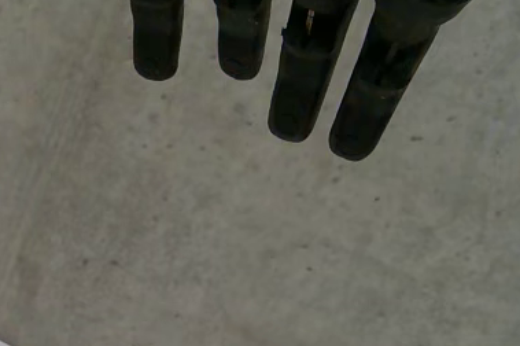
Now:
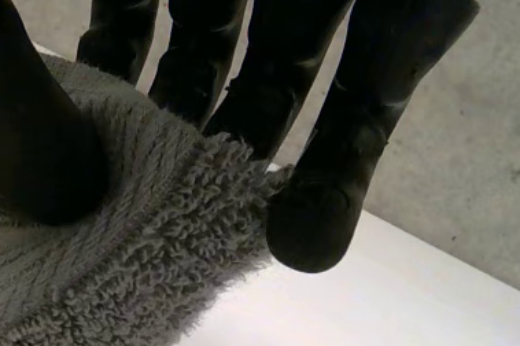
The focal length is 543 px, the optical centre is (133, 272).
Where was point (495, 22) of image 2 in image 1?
[261, 281]
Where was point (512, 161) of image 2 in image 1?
out of view
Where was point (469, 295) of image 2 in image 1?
out of view
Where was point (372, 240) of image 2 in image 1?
out of view
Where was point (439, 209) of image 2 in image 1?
out of view
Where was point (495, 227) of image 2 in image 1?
out of view
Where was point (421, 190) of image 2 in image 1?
out of view
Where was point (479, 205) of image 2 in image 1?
out of view
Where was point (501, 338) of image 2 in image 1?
out of view
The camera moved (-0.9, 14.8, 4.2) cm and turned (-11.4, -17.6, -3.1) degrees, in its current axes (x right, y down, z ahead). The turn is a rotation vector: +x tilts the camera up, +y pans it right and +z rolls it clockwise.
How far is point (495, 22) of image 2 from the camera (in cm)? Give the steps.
Match in image 1: (261, 281)
Lens distortion: too large to triangulate
Depth by eye ~ 53.0 cm
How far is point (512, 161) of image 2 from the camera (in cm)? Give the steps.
Match in image 1: out of view, so can't triangulate
Depth by eye ~ 55.6 cm
